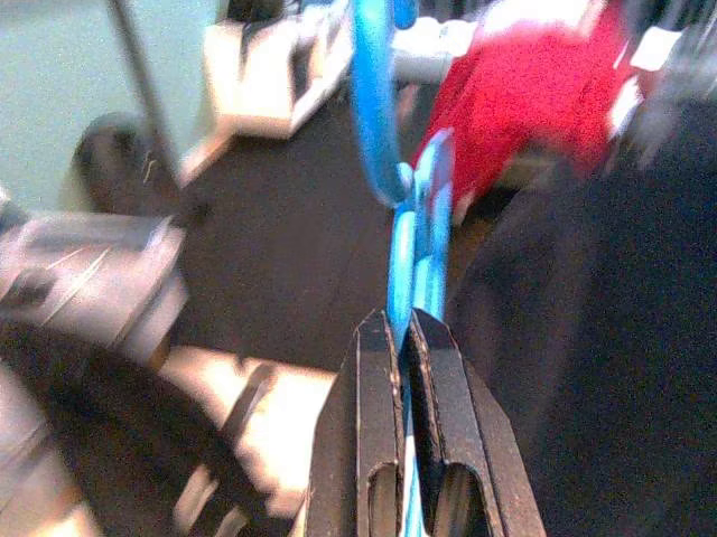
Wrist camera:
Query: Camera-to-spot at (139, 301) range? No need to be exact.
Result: 86cm.
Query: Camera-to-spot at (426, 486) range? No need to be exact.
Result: 7cm.
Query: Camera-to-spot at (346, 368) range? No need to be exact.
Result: 8cm.
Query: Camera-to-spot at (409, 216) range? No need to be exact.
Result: 10cm.
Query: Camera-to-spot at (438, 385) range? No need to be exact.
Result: 8cm.
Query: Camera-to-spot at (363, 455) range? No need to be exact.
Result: 7cm.
